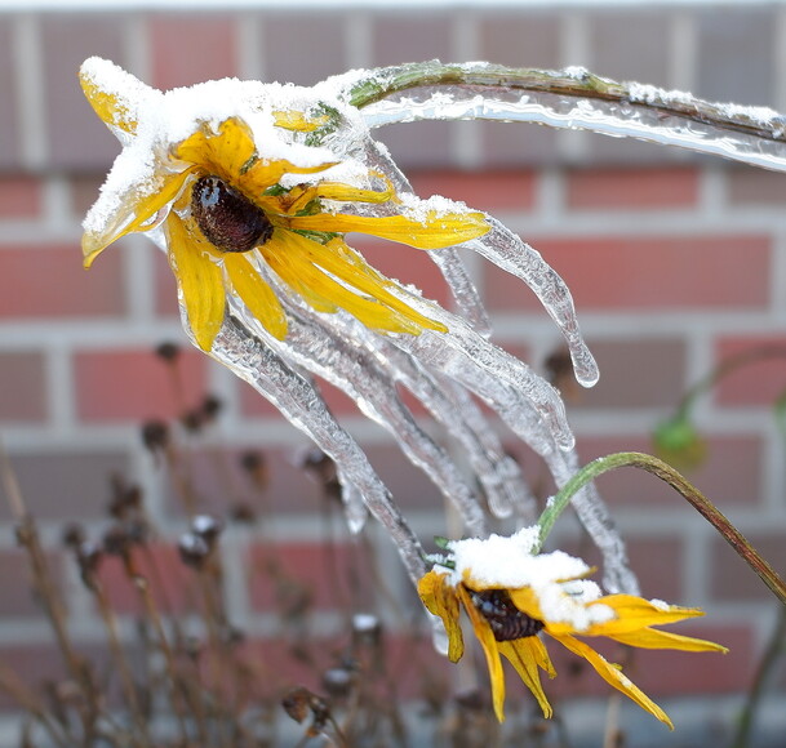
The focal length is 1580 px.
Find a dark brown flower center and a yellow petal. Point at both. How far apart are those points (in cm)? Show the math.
Dark brown flower center: pixel (227, 216), depth ≈ 29.3 cm
Yellow petal: pixel (402, 226), depth ≈ 28.6 cm
Offset in the image plane ≈ 3.2 cm
Depth offset = 29.3 - 28.6 = 0.7 cm
Straight-line distance = sqrt(offset in the image plane^2 + depth offset^2) = sqrt(3.2^2 + 0.7^2) = 3.3 cm
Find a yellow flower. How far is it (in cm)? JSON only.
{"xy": [254, 214], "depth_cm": 30.0}
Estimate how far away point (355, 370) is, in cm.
33.0
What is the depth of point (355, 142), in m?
0.293
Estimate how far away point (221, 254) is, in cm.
29.8
